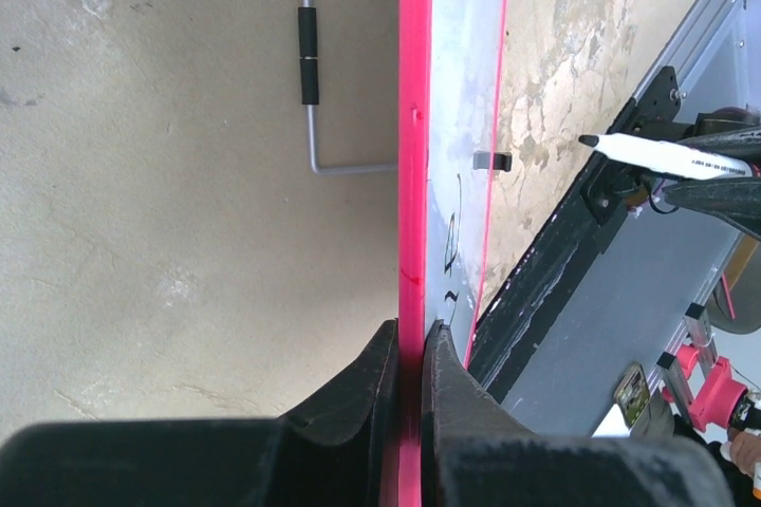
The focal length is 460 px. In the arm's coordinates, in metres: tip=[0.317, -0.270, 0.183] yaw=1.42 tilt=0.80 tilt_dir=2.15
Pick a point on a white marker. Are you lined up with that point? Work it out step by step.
White marker: at (673, 158)
Where the gripper would land if lowered straight down: (250, 220)
Gap right in the image ~ 0.078 m
Gap up in the image ~ 0.054 m
Image right, in the arm's axes = (cos(yaw), sin(yaw)) = (cos(1.42), sin(1.42)) = (0.150, 0.989)
Image up, in the arm's axes = (-sin(yaw), cos(yaw)) = (-0.989, 0.150)
Move = gap right * image right + gap up * image up = 0.078 * (0.150, 0.989) + 0.054 * (-0.989, 0.150) = (-0.042, 0.085) m
Target = tip + move = (0.317, -0.270) + (-0.042, 0.085) = (0.275, -0.185) m
Length of the move = sqrt((-0.042)**2 + 0.085**2) = 0.095 m
Lined up (within 0.02 m)? 0.095 >= 0.02, so no
